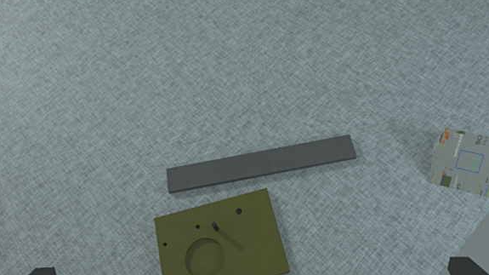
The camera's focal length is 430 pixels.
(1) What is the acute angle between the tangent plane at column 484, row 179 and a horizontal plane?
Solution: 40 degrees
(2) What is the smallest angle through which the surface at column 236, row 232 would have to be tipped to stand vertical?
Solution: 90 degrees
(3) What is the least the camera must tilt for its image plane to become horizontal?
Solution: 26 degrees
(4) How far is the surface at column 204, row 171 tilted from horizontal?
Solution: 0 degrees
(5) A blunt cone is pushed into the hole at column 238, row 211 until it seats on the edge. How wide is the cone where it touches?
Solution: 0.007 m
